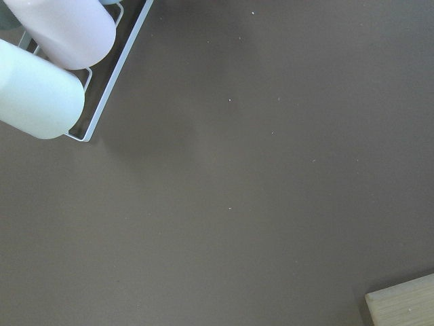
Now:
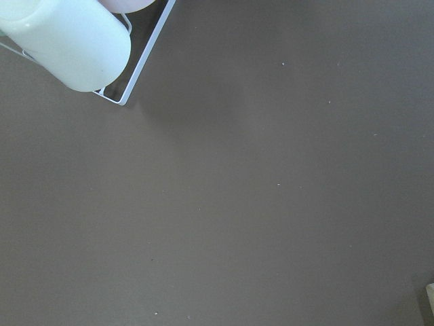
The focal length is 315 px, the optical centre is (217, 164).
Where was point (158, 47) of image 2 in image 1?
[117, 88]
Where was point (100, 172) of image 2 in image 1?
[68, 203]
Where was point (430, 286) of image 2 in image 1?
[368, 295]
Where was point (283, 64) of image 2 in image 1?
[229, 100]
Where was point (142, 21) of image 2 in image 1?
[102, 66]
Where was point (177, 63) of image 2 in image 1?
[134, 102]
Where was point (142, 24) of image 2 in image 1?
[102, 69]
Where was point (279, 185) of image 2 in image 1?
[230, 209]
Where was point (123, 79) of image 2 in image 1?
[86, 118]
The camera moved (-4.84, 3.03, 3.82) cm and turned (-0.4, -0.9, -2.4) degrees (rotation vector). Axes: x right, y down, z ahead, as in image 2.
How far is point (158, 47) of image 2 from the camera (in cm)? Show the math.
In image 1: (117, 88)
Lens distortion: small
Corrected for the turn = (117, 88) rotated by (0.4, 0.9, 2.4) degrees = (126, 82)
Parallax in y = 82 - 47 = 35 px
Pixels from centre = 82 - 164 = -82 px
Depth = (focal length · move down - pixels from centre · move ahead) / parallax = (315 · 3.03 - (-82) · 3.82) / 35 = (954.45 - (-313.24)) / 35 = 1267.69 / 35 = 36.2 cm
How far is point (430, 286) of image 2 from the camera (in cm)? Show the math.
In image 1: (368, 295)
Lens distortion: small
Corrected for the turn = (368, 295) rotated by (0.4, 0.9, 2.4) degrees = (368, 300)
Parallax in x = 368 - 430 = -62 px
Pixels from centre = 368 - 217 = 151 px
Depth = (focal length · move right - pixels from centre · move ahead) / parallax = (315 · (-4.84) - 151 · 3.82) / (-62) = (-1524.6 - 576.82) / (-62) = -2101.42 / (-62) = 33.9 cm
